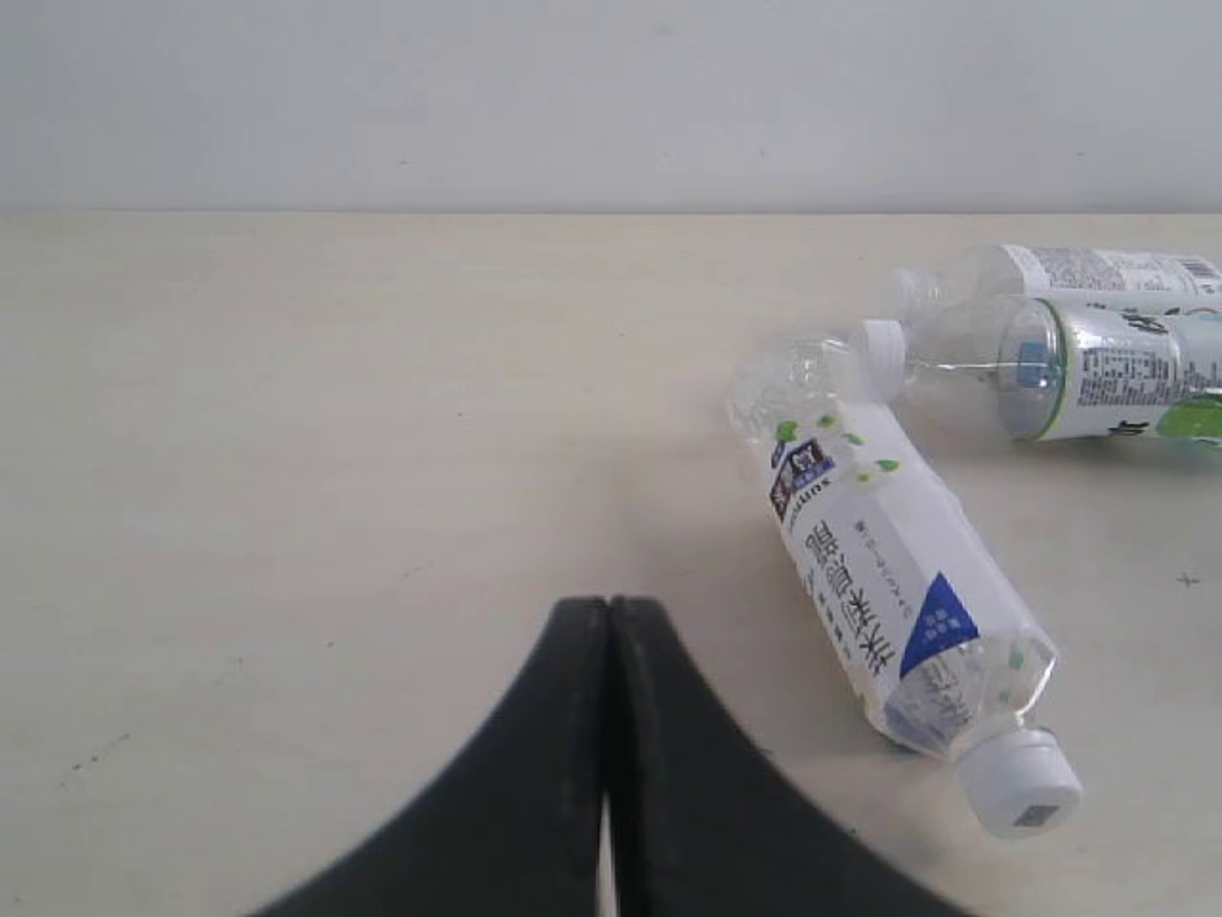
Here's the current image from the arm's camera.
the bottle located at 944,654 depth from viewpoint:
0.30m
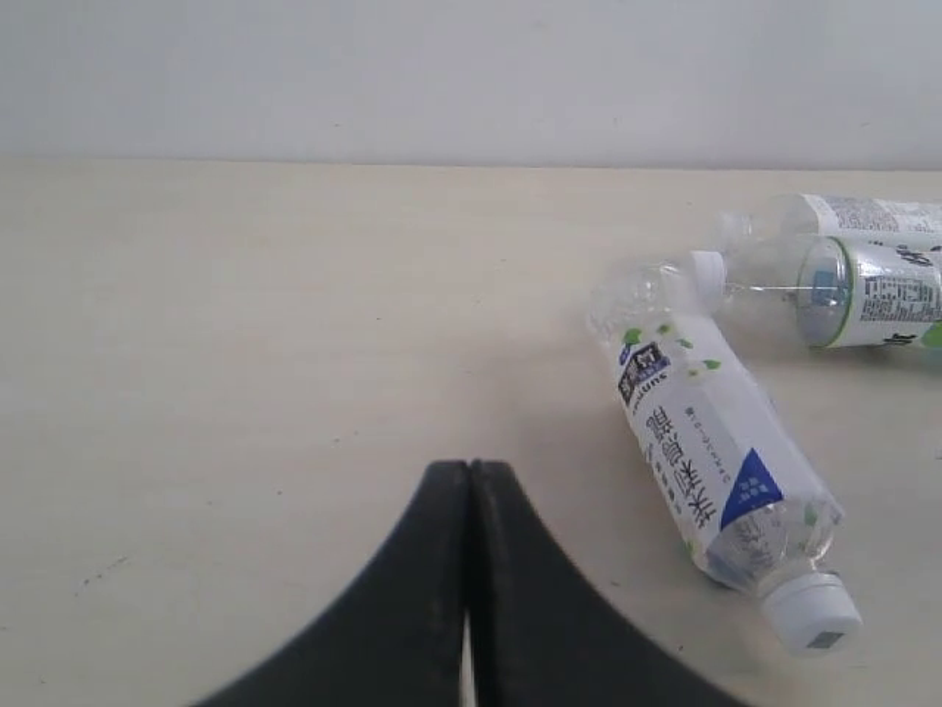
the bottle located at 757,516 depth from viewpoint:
0.30m
